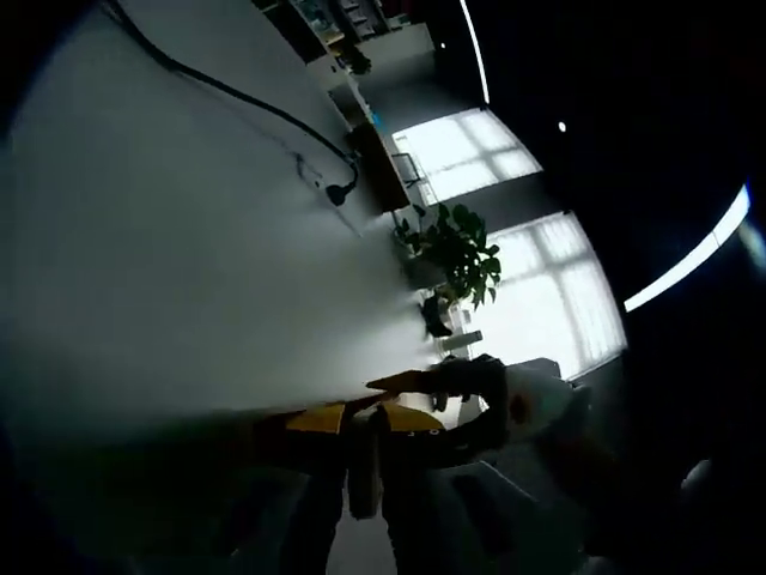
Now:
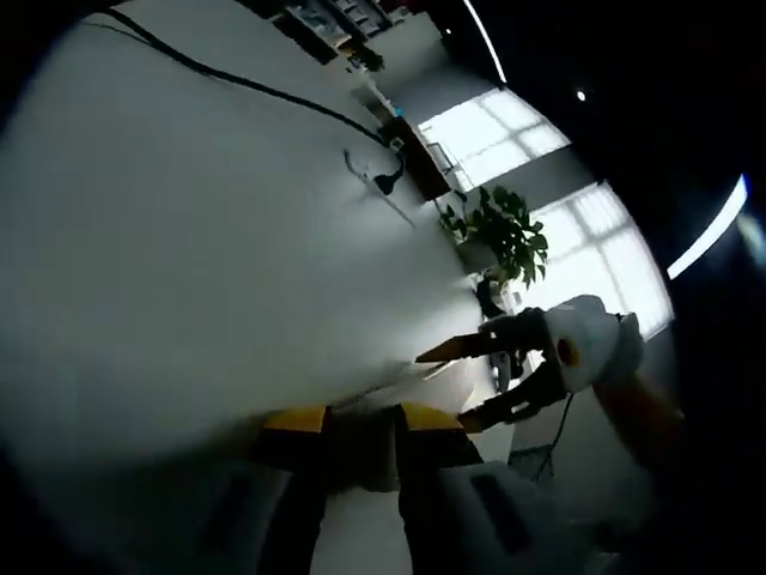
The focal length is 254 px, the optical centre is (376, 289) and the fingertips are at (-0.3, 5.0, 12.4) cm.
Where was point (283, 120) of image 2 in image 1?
[239, 123]
